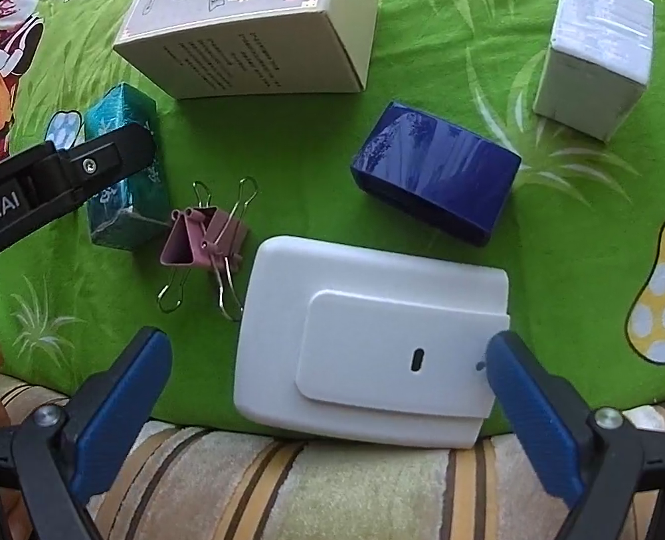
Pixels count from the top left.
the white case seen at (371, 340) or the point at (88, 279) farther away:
point at (88, 279)
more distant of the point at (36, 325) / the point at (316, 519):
point at (36, 325)
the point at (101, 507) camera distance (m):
0.11
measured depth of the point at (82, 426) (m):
0.07
